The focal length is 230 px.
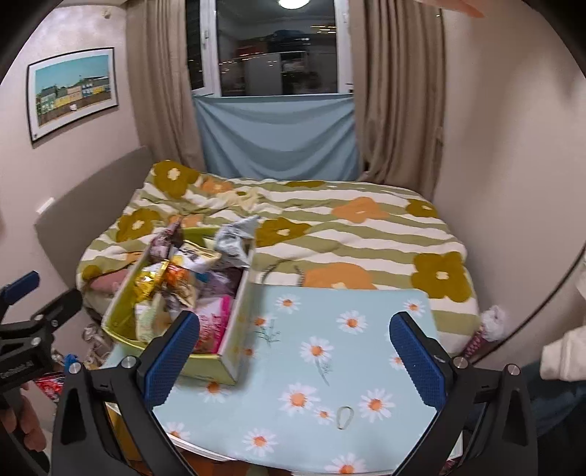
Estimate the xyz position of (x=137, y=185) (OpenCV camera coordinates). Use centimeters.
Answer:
(-108.5, -44.8, 124.4)

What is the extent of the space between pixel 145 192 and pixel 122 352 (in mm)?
1145

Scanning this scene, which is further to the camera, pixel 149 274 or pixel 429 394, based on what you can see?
pixel 149 274

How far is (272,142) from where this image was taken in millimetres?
1517

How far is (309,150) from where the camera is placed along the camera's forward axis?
1.532 metres

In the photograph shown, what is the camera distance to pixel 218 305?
0.331 metres

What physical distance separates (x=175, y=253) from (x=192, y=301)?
11.6 centimetres

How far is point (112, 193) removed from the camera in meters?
1.033

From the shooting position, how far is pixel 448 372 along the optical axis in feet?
0.192

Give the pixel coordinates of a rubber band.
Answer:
(345, 417)

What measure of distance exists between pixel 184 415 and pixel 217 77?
5.973 feet

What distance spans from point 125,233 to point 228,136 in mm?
1019

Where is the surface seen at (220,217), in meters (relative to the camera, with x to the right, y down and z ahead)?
(-0.378, -0.172, 1.126)

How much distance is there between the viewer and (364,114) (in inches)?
45.61

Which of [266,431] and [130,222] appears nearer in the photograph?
[266,431]

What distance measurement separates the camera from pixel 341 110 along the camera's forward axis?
1.311m

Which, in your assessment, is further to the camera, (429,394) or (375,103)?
(375,103)

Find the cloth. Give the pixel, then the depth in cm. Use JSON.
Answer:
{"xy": [329, 329], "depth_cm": 43.1}

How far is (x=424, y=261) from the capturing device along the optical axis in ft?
2.631
